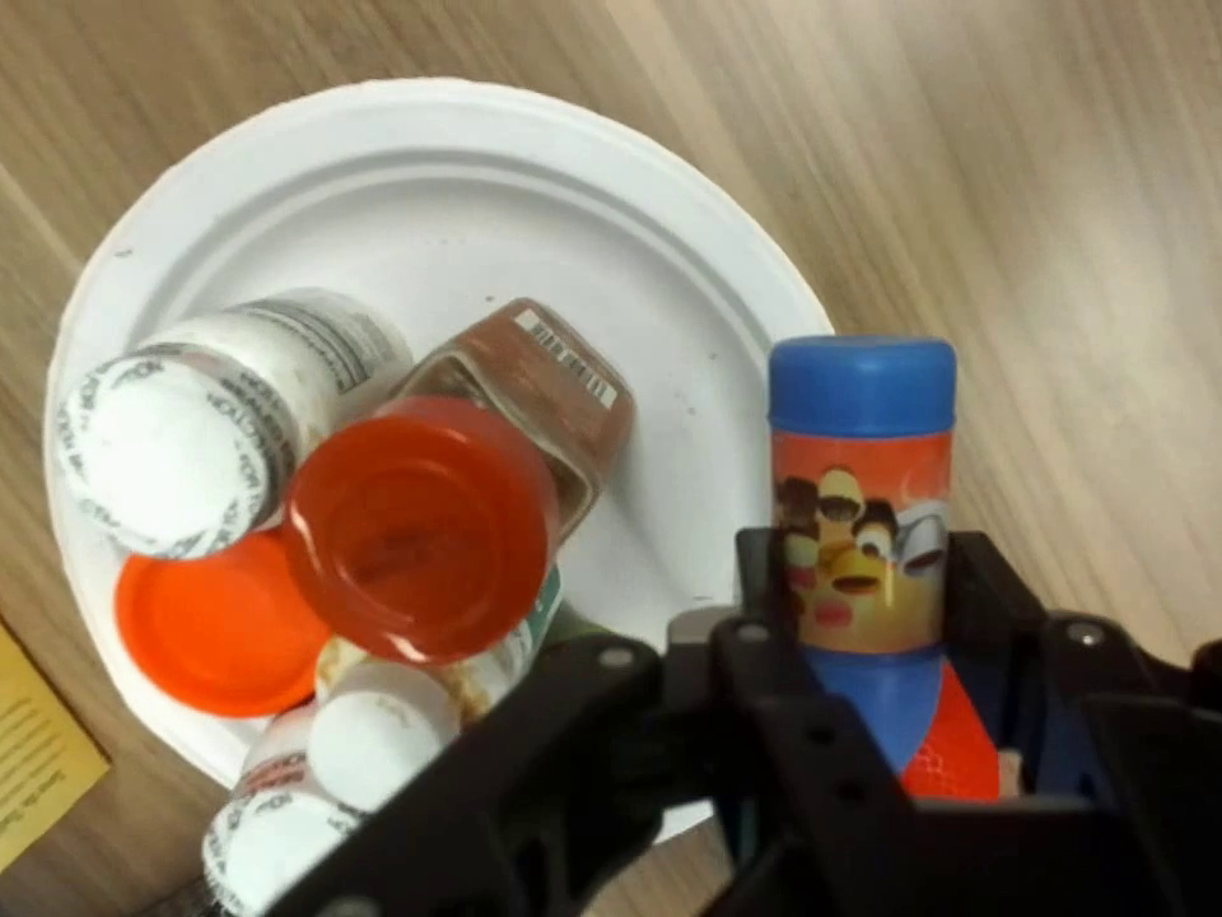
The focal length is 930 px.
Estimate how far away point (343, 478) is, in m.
0.148
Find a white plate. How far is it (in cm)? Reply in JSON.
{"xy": [434, 195], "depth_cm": 23.1}
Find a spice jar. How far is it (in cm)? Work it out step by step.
Pixel: (519, 364)
Opposite edges: (457, 336), (610, 471)
Size in pixels = sqrt((610 - 457)^2 + (471 - 336)^2) = 204 px
True size ≈ 4.3 cm
Distance = focal length * true size / size in pixels = 930 * 4.3 / 204 = 19.6 cm
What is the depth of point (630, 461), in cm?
25.8
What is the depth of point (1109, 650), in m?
0.123
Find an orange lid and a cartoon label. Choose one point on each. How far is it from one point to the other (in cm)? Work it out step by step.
Orange lid: at (423, 492), depth ≈ 14.9 cm
Cartoon label: at (859, 488), depth ≈ 16.2 cm
Offset in the image plane ≈ 7.2 cm
Depth offset = 16.2 - 14.9 = 1.3 cm
Distance = sqrt(offset in the image plane^2 + depth offset^2) = sqrt(7.2^2 + 1.3^2) = 7.3 cm
